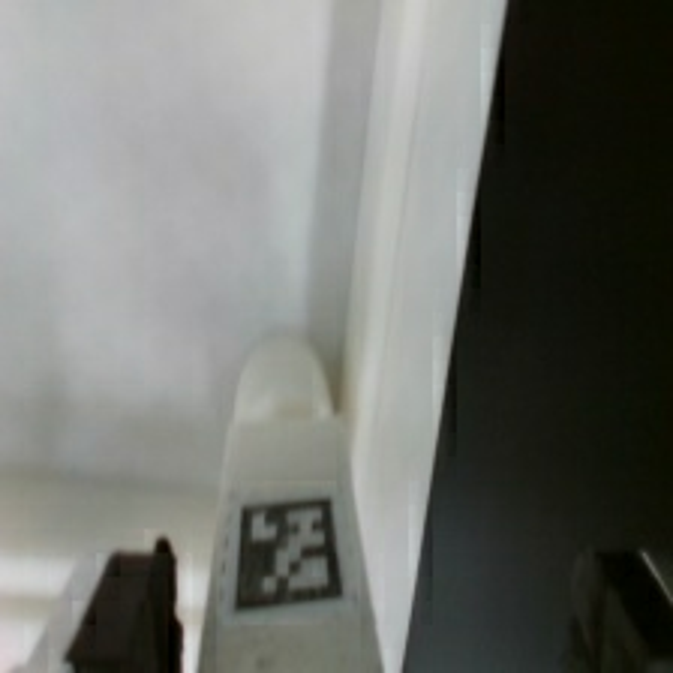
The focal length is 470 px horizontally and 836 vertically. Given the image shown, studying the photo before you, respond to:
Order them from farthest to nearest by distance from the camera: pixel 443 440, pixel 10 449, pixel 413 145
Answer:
pixel 443 440 → pixel 10 449 → pixel 413 145

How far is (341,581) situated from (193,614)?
68mm

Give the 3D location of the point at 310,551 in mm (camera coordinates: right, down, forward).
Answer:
(-6, 26, 98)

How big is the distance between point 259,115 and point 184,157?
0.02 m

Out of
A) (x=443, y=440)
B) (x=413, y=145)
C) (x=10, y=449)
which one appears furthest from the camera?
(x=443, y=440)

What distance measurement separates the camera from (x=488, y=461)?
0.612 feet

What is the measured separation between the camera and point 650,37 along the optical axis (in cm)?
16.3

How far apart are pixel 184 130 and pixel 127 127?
1.6 cm

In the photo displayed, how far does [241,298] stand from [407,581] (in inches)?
2.96

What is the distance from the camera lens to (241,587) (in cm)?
9.2

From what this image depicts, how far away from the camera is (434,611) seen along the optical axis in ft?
0.64

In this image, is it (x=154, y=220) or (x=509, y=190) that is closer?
(x=154, y=220)

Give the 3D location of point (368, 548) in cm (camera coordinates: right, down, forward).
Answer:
(0.8, 3.9, 15.1)

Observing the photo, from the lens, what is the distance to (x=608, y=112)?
6.52 inches

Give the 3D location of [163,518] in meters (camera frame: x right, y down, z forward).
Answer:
(-0.057, 0.034, 0.152)

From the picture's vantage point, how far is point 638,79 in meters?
0.17

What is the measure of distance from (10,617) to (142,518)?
0.04 meters

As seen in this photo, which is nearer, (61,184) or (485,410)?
(61,184)

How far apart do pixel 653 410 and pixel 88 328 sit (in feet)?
0.70

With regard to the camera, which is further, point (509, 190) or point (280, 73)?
point (509, 190)

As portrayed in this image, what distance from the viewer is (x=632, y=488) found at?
203 millimetres

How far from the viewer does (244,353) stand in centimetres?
15.8

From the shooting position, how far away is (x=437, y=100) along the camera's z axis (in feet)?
0.42
